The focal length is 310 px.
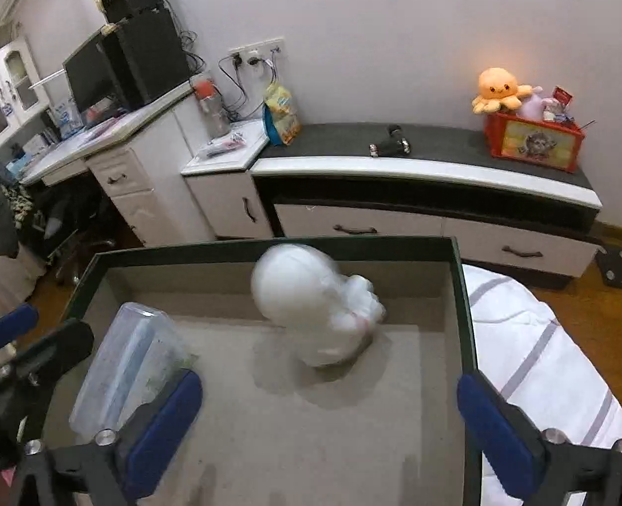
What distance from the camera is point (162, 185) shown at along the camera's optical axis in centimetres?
98.3

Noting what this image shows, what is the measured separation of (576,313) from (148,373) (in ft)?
3.991

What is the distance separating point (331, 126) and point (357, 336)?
1095mm

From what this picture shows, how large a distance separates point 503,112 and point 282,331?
92.0cm

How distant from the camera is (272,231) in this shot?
3.858ft

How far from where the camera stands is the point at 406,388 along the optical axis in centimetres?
15.2

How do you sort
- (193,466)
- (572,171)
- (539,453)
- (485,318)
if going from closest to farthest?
(539,453)
(193,466)
(485,318)
(572,171)

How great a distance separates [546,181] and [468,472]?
93.6cm

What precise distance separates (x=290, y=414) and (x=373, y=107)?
1.118 metres

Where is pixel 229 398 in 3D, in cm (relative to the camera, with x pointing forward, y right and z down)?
(16.8, -5.1, 8.8)

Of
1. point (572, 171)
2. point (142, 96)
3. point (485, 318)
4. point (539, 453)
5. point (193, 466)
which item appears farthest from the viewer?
point (142, 96)

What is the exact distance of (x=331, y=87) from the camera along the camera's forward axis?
1.031 metres

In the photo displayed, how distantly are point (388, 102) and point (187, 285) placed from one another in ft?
3.440

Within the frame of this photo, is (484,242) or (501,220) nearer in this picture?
(501,220)

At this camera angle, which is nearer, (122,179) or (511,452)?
(511,452)

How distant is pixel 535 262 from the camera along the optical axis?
830 millimetres

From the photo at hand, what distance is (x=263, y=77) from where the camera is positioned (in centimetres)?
105.0

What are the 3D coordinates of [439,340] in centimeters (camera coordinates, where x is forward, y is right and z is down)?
(16.6, 7.7, 5.1)

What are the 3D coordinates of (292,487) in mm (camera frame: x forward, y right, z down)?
(125, -11, 121)

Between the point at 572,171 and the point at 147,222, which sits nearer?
the point at 572,171

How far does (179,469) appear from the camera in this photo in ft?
0.456

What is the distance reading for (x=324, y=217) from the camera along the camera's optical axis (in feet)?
3.407

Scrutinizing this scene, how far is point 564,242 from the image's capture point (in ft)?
2.380
